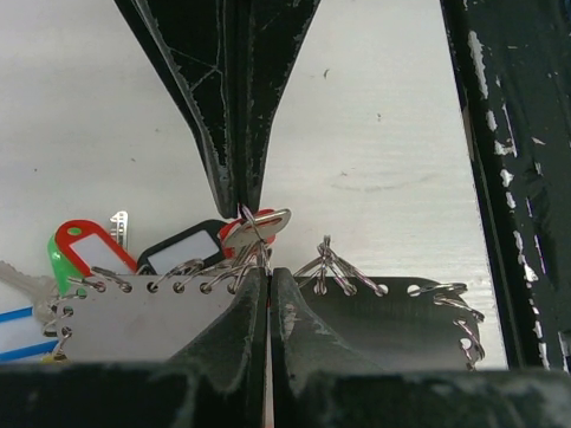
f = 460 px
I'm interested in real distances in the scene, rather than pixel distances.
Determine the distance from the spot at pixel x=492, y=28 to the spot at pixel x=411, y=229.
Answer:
0.137 meters
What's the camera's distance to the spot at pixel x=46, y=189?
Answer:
0.228 meters
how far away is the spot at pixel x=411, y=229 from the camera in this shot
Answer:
0.221 meters
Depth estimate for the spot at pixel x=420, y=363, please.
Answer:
0.146 meters
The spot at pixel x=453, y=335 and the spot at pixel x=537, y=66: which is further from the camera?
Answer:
the spot at pixel x=537, y=66
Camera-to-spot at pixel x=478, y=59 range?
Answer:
0.260 meters
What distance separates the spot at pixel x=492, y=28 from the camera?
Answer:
0.268 meters
